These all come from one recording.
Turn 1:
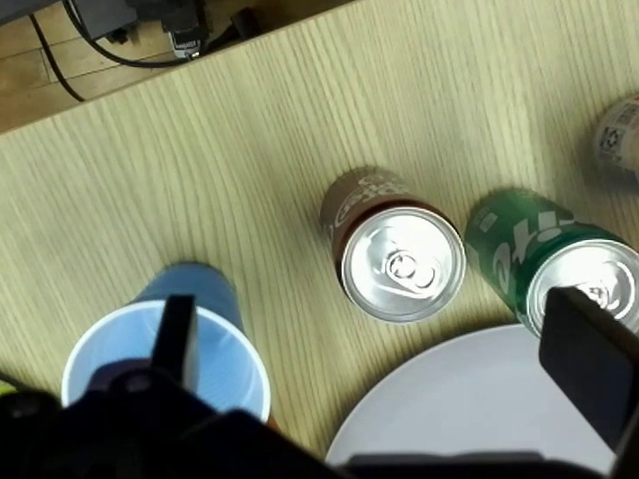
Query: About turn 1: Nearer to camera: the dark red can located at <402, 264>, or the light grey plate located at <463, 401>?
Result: dark red can
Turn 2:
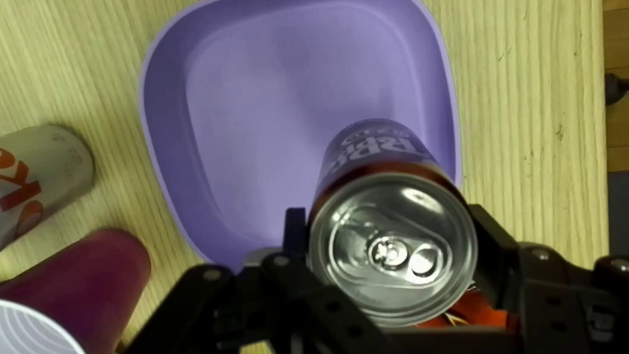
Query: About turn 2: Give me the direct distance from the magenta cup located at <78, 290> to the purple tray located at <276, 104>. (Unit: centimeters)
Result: 16.0
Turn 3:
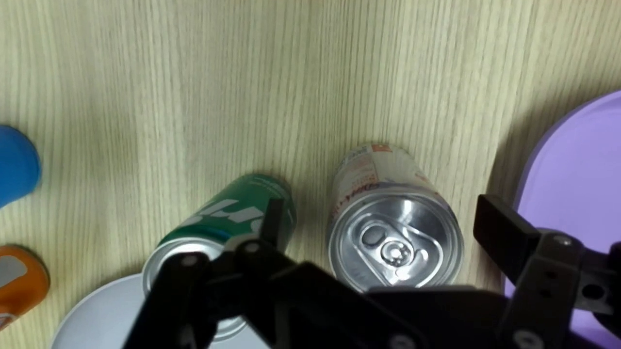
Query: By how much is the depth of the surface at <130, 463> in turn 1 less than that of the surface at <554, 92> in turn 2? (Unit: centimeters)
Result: 17.3
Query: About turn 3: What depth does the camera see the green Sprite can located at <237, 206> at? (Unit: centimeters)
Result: 19.7
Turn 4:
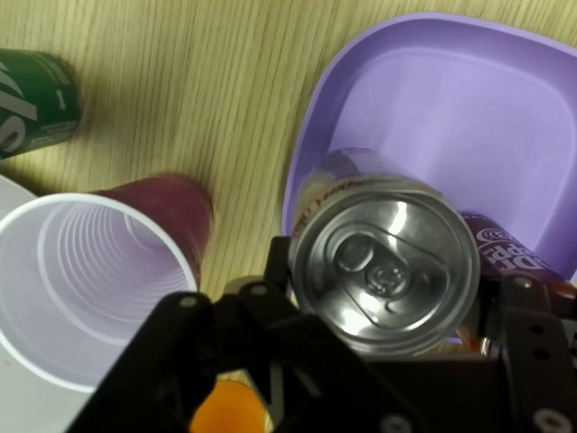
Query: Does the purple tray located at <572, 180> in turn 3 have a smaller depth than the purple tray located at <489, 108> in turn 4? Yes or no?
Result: yes
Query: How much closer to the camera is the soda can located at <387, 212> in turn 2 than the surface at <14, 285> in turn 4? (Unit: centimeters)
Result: 5.5
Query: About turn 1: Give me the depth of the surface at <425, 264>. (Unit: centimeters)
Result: 28.2
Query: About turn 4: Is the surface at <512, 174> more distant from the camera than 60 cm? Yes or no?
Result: no
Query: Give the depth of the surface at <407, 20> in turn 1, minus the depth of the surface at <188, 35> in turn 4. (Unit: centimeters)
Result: 9.9
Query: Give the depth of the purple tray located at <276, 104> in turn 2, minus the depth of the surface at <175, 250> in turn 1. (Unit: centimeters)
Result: -9.8
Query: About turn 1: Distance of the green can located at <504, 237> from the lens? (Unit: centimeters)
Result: 33.6
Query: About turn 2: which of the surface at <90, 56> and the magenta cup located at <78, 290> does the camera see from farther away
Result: surface at <90, 56>
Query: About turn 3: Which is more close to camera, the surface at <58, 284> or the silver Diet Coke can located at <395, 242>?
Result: silver Diet Coke can located at <395, 242>
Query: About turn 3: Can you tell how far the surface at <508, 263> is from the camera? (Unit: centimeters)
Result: 13.4
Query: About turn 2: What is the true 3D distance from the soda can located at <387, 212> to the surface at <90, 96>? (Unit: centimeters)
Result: 23.9
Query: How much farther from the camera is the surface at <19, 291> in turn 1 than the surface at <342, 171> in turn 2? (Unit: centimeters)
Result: 23.7
